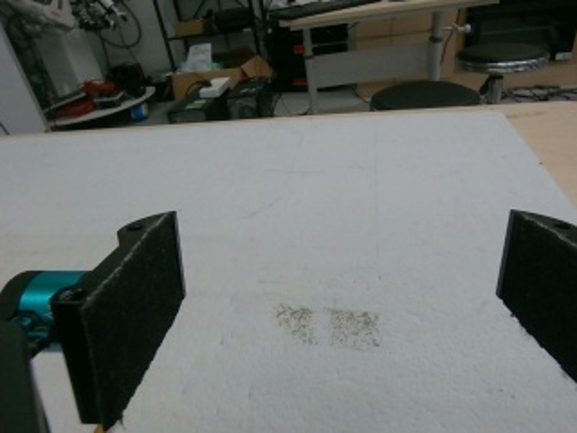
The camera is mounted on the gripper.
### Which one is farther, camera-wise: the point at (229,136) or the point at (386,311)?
the point at (229,136)

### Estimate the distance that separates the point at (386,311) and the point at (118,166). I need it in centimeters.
31.6 cm

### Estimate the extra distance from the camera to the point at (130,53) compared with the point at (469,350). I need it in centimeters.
298.6 cm

